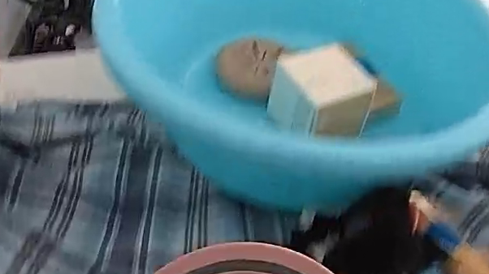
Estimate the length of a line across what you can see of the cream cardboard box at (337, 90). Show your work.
Actual size: about 7.9 cm
Opposite edges: (272, 84), (375, 94)
Size in pixels = sqrt((375 - 272)^2 + (94 - 84)^2) = 103 px
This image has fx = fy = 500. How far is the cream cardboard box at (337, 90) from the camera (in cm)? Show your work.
Depth = focal length * actual size / size in pixels = 500 * 7.9 / 103 = 38.3 cm
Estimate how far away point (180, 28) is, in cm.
41.0
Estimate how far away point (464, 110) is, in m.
0.342
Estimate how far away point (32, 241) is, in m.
0.286
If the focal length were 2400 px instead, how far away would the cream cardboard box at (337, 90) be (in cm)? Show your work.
Depth = focal length * actual size / size in pixels = 2400 * 7.9 / 103 = 184.1 cm
